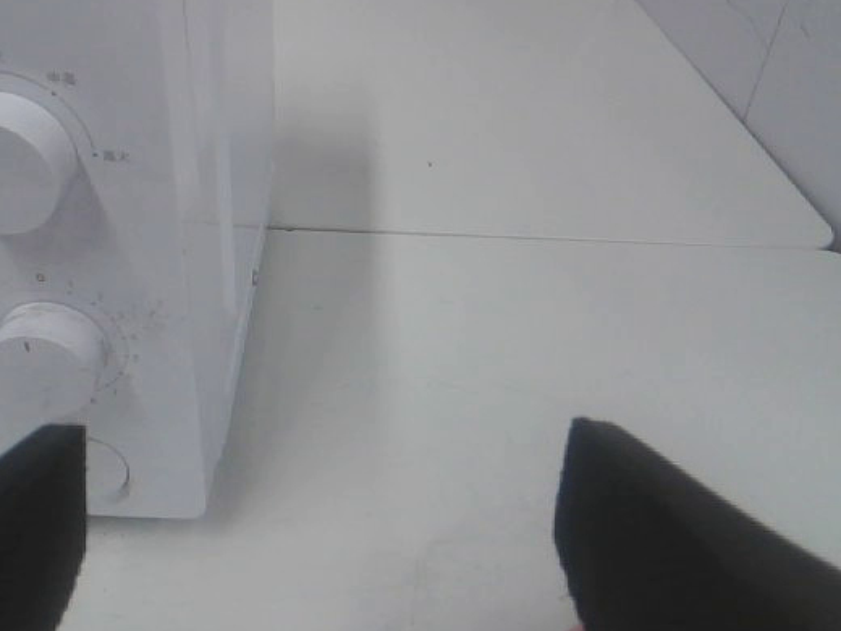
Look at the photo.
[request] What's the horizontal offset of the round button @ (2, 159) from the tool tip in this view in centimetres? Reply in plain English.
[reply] The side offset from the fingertips to the round button @ (2, 159) works out to 8.5 centimeters to the left.
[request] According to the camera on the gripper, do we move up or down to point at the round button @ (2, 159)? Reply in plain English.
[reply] In image space, the end effector points at the round button @ (2, 159) after moving up.
